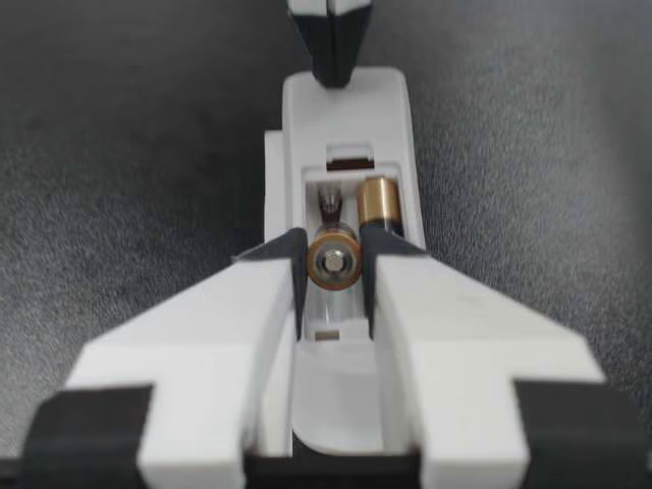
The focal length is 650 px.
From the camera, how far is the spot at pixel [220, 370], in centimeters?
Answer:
Roughly 6.5 centimeters.
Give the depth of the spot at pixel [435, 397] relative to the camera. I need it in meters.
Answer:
Estimated at 0.061 meters.
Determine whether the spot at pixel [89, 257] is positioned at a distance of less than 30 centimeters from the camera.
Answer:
yes
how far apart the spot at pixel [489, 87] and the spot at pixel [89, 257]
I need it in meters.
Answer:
About 0.167 meters, straight-line.
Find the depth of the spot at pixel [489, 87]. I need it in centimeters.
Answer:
Close to 26.0 centimeters.
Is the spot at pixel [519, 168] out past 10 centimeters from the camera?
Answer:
yes
